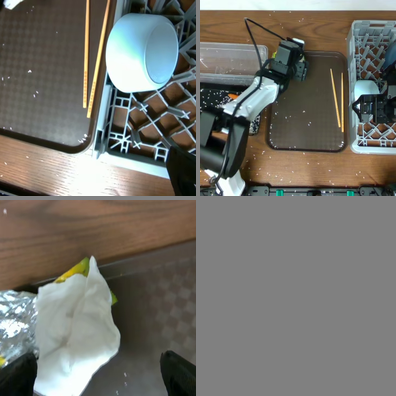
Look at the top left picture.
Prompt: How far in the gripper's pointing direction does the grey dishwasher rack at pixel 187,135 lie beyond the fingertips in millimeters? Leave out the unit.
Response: 178

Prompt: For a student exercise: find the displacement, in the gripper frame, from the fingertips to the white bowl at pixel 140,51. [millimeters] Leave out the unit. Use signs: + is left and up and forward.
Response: -77, +32, +146

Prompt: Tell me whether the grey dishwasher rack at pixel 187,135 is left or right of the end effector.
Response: right

